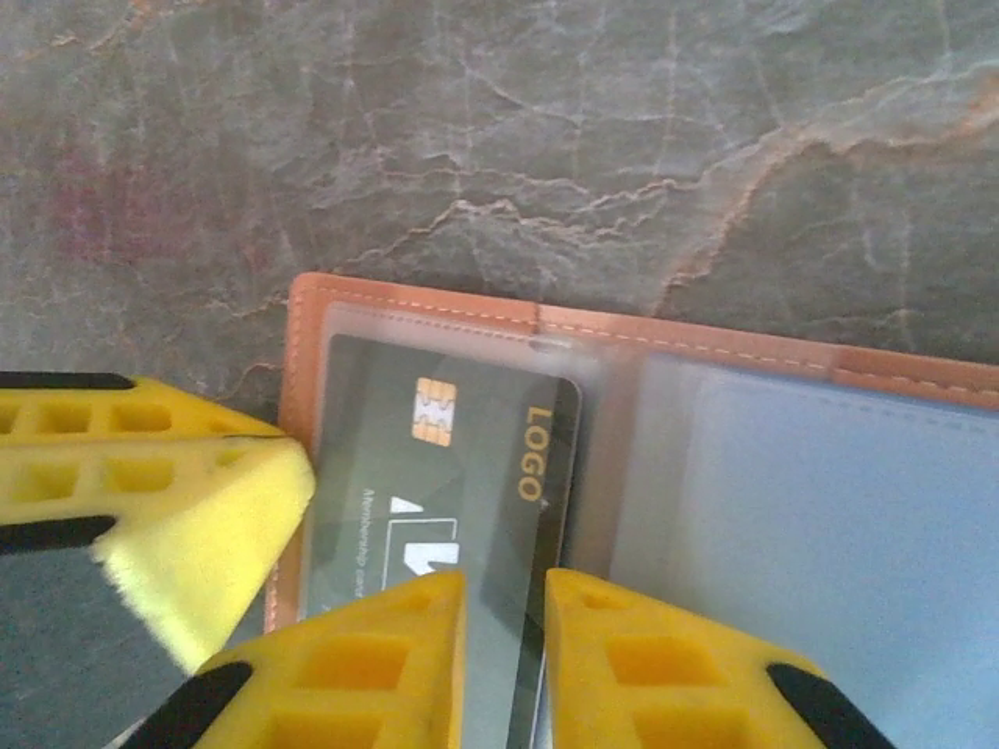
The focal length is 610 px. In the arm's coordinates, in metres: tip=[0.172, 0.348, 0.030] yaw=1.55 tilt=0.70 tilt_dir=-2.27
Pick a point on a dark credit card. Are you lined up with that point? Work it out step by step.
Dark credit card: pixel (445, 451)
Spot straight below the gripper: (532, 583)
Offset right in the picture: about -0.017 m
Offset up in the picture: about 0.021 m
Picture right, in the arm's axes = (cos(yaw), sin(yaw)) = (cos(1.55), sin(1.55)) = (0.021, 1.000)
Picture up, in the arm's axes = (-sin(yaw), cos(yaw)) = (-1.000, 0.021)
Move = offset right * picture right + offset up * picture up = -0.017 * (0.021, 1.000) + 0.021 * (-1.000, 0.021) = (-0.021, -0.017) m
Goal = tip + move = (0.172, 0.348) + (-0.021, -0.017) = (0.151, 0.331) m
Distance to move = sqrt((-0.021)^2 + (-0.017)^2) = 0.027 m
Lined up (within 0.02 m)? 0.027 >= 0.02, so no
